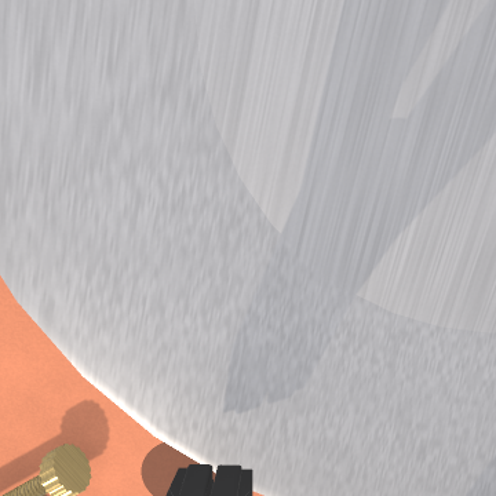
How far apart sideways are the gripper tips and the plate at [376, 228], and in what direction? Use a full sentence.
I need to move sideways to line up with the plate at [376, 228], and the move is 1.5 in right.
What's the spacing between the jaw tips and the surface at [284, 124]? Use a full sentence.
From the fingertips, the distance to the surface at [284, 124] comes to 3.5 in.
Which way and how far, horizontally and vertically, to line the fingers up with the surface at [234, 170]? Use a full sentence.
Aligning the claw with the surface at [234, 170] in the gripper's frame takes 0.2 in right and 2.8 in up.
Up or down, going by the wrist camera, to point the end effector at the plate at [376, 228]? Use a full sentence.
The gripper, to aim squarely at the plate at [376, 228], must move in the image up.
